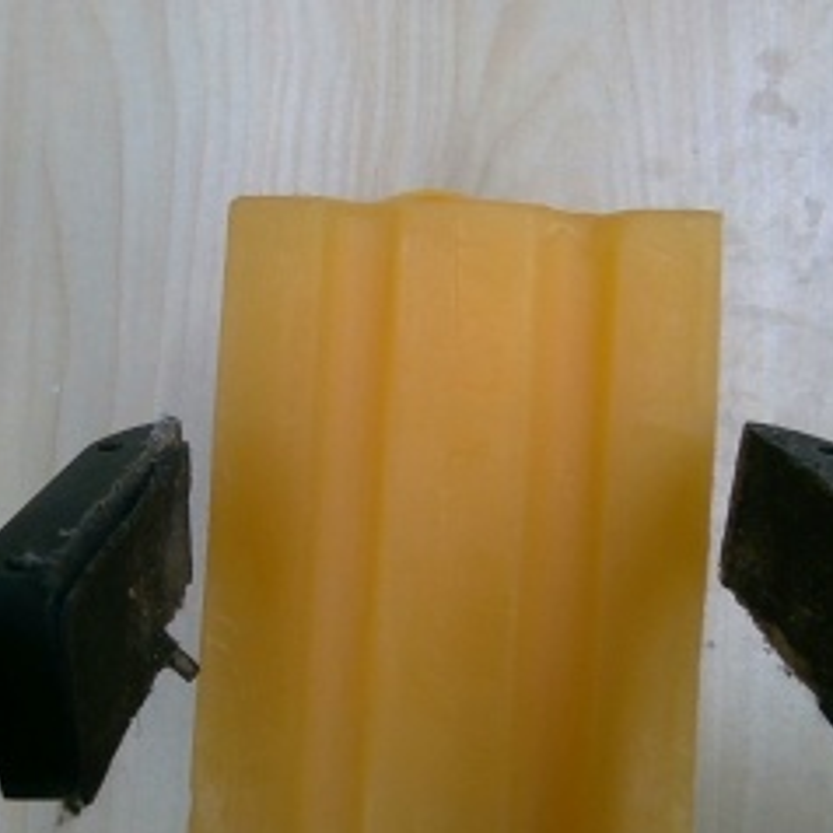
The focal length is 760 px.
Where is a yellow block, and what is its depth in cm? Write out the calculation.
Position in the image: (456, 526)
Opposite edges: (211, 509), (707, 539)
Apparent span = √((707 - 211)² + (539 - 509)²) = 497 px
Real span ≈ 7.0 cm
Depth = focal length × real span / apparent span = 760 × 7.0 / 497 = 10.7 cm
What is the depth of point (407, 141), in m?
0.195
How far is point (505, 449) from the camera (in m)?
0.106
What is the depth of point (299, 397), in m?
0.108
